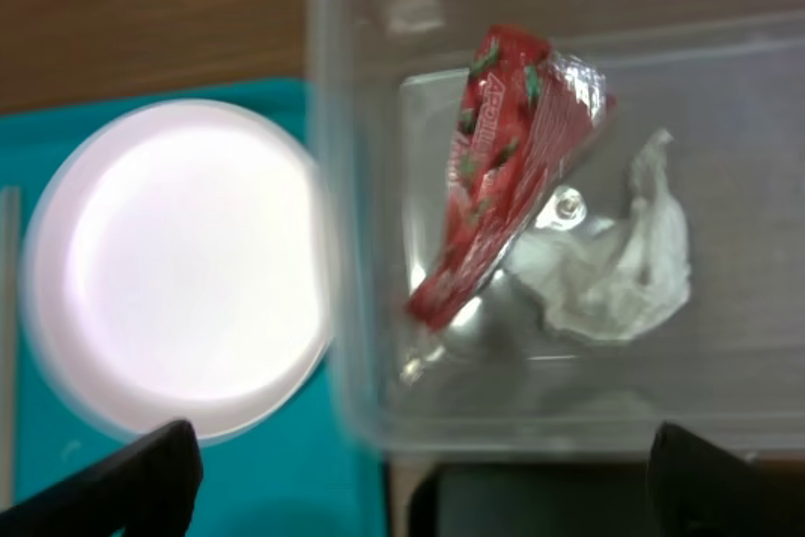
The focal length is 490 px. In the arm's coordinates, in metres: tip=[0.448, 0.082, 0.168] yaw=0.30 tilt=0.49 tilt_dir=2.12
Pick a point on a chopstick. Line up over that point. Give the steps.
Chopstick: pixel (9, 196)
Where the gripper would land: (462, 351)
Gap right in the picture ≈ -0.283 m
Gap up in the picture ≈ 0.087 m
Picture right, in the arm's axes = (cos(yaw), sin(yaw)) = (cos(0.30), sin(0.30)) = (0.955, 0.296)
Picture up, in the arm's axes = (-sin(yaw), cos(yaw)) = (-0.296, 0.955)
Move = gap right × picture right + gap up × picture up = -0.283 × (0.955, 0.296) + 0.087 × (-0.296, 0.955) = (-0.296, -0.001) m
Target = tip + move = (0.448, 0.082) + (-0.296, -0.001) = (0.152, 0.081) m
Distance to move = √((-0.296)² + (-0.001)²) = 0.296 m
Already lined up (within 0.02 m)? 0.296 ≥ 0.02, so no
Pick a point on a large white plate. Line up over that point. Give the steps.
Large white plate: pixel (176, 295)
Where the gripper would land: (462, 351)
Gap right in the picture ≈ -0.164 m
Gap up in the picture ≈ 0.027 m
Picture right, in the arm's axes = (cos(yaw), sin(yaw)) = (cos(0.30), sin(0.30)) = (0.955, 0.296)
Picture up, in the arm's axes = (-sin(yaw), cos(yaw)) = (-0.296, 0.955)
Move = gap right × picture right + gap up × picture up = -0.164 × (0.955, 0.296) + 0.027 × (-0.296, 0.955) = (-0.165, -0.023) m
Target = tip + move = (0.448, 0.082) + (-0.165, -0.023) = (0.283, 0.059) m
Distance to move = √((-0.165)² + (-0.023)²) = 0.167 m
Already lined up (within 0.02 m)? 0.167 ≥ 0.02, so no
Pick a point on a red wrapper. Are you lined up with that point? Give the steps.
Red wrapper: pixel (534, 106)
Where the gripper would land: (462, 351)
Gap right in the picture ≈ 0.033 m
Gap up in the picture ≈ 0.110 m
Picture right, in the arm's axes = (cos(yaw), sin(yaw)) = (cos(0.30), sin(0.30)) = (0.955, 0.296)
Picture up, in the arm's axes = (-sin(yaw), cos(yaw)) = (-0.296, 0.955)
Move = gap right × picture right + gap up × picture up = 0.033 × (0.955, 0.296) + 0.110 × (-0.296, 0.955) = (-0.001, 0.115) m
Target = tip + move = (0.448, 0.082) + (-0.001, 0.115) = (0.447, 0.197) m
Distance to move = √((-0.001)² + 0.115²) = 0.115 m
Lined up (within 0.02 m)? 0.115 ≥ 0.02, so no
